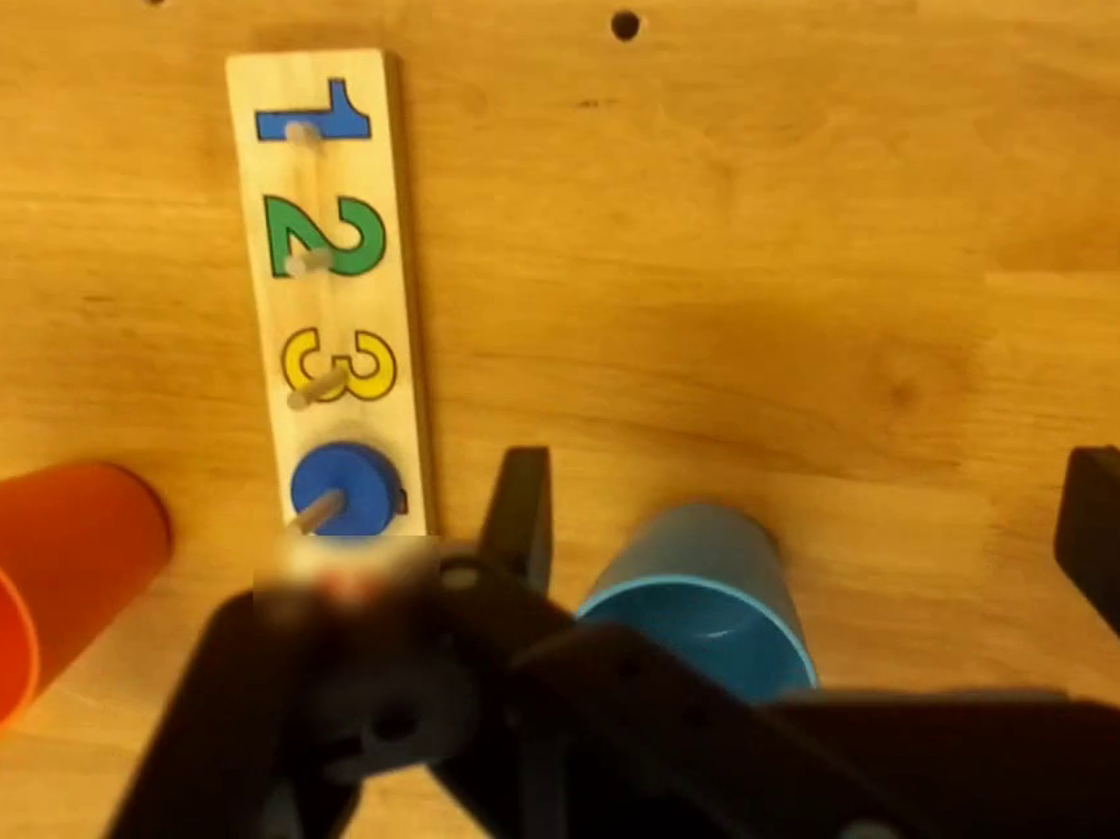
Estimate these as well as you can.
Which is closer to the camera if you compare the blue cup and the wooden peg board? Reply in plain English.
Going with the blue cup.
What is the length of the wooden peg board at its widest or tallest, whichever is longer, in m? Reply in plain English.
About 0.167 m, I think.
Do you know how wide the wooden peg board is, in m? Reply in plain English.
Around 0.057 m across.
